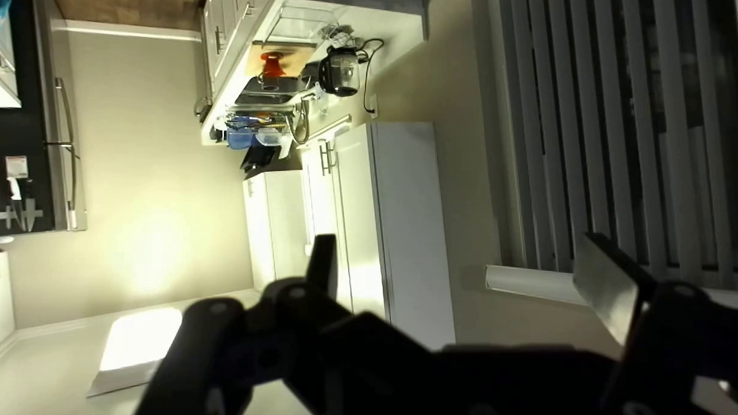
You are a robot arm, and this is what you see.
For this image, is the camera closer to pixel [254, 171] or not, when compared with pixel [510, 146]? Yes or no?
No.
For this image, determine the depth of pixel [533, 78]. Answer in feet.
Approx. 4.7 ft.
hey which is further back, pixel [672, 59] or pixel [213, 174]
Pixel [213, 174].
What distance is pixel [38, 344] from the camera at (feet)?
Approx. 10.3 ft.
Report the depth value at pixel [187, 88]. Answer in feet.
Approx. 13.3 ft.
